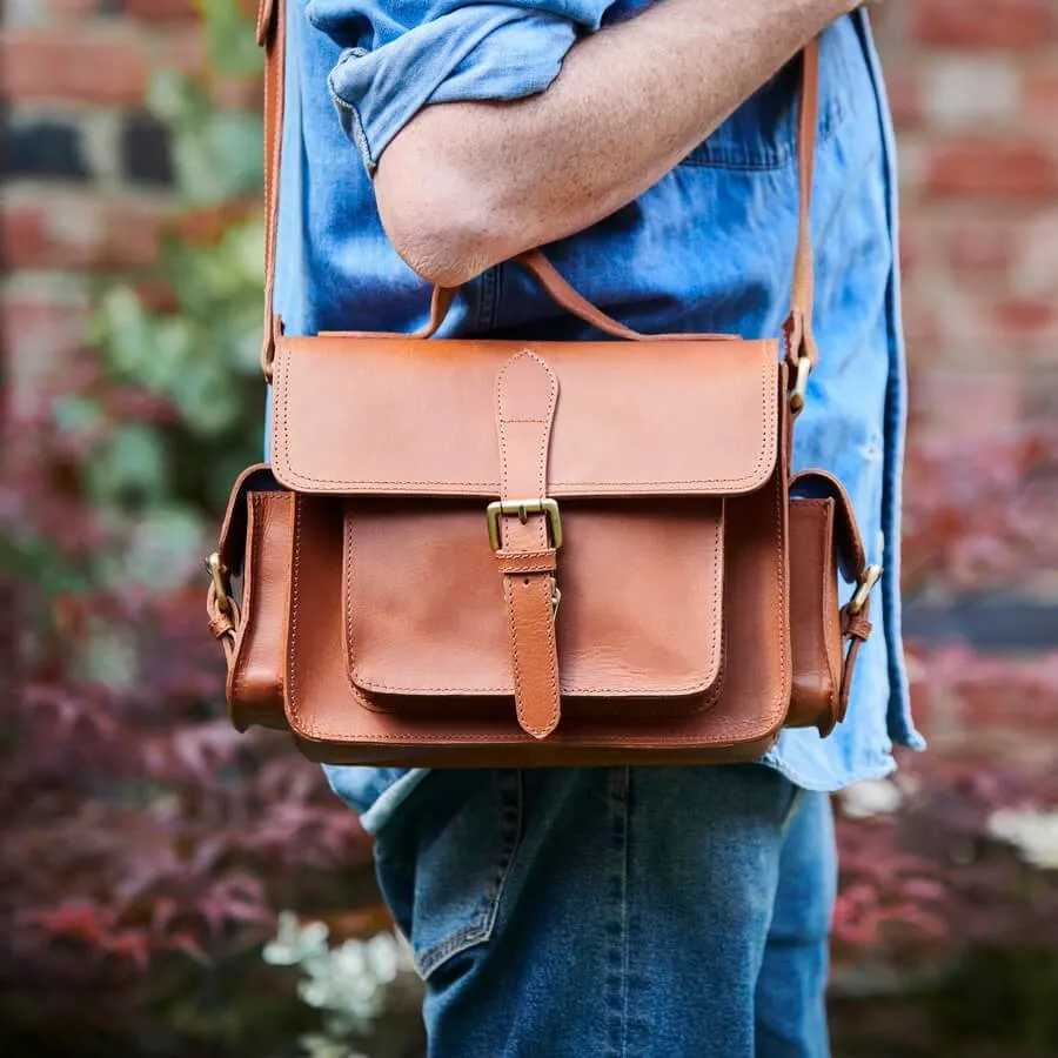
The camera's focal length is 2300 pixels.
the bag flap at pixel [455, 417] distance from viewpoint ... 4.0ft
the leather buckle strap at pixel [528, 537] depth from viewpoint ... 3.9ft
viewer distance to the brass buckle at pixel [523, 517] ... 3.9ft
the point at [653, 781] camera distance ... 4.2ft
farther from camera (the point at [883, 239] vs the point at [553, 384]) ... The point at [883, 239]
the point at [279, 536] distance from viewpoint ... 4.1ft
